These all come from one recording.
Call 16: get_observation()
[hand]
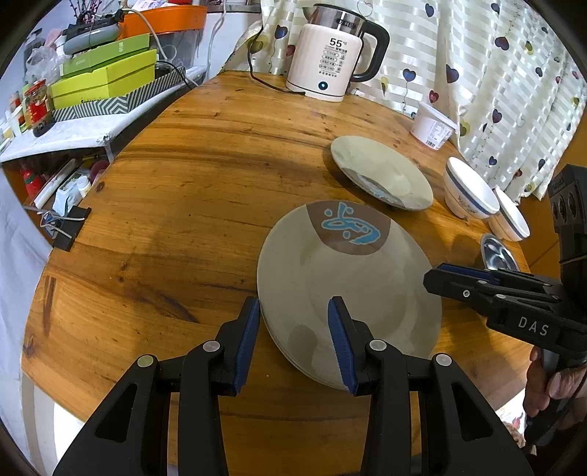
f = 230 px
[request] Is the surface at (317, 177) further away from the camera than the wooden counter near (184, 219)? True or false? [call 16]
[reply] true
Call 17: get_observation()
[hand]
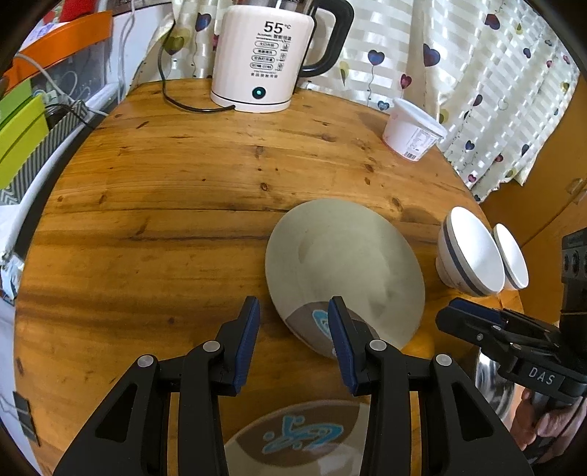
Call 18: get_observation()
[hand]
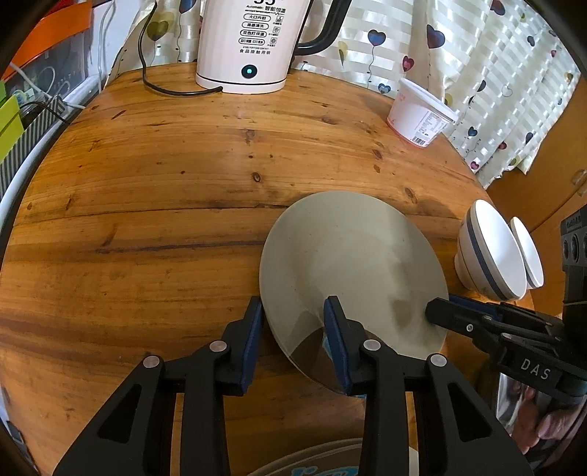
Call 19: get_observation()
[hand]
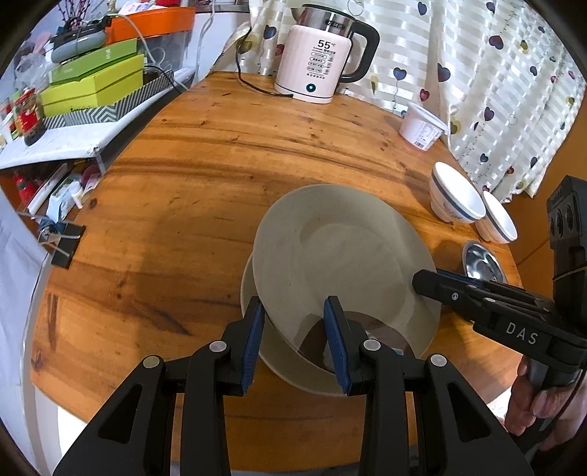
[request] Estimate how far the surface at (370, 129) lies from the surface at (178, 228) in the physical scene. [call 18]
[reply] 29.2 cm
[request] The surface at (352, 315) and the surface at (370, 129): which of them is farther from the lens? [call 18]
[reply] the surface at (370, 129)
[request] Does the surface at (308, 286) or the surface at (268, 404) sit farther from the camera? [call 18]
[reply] the surface at (308, 286)
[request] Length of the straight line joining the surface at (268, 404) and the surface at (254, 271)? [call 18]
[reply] 8.3 cm
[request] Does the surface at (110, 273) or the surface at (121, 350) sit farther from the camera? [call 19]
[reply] the surface at (110, 273)
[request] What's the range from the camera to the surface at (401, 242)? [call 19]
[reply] 17.5 cm
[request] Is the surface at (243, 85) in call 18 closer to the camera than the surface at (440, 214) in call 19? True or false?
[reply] true
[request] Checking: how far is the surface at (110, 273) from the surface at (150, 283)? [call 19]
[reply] 4.3 cm
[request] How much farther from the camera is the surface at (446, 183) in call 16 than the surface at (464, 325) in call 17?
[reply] 14.9 cm
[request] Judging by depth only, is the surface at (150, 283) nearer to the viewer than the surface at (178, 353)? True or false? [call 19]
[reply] false
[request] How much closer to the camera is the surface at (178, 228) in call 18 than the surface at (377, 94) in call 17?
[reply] 34.9 cm
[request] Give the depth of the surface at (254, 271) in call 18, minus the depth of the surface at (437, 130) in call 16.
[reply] -24.5 cm
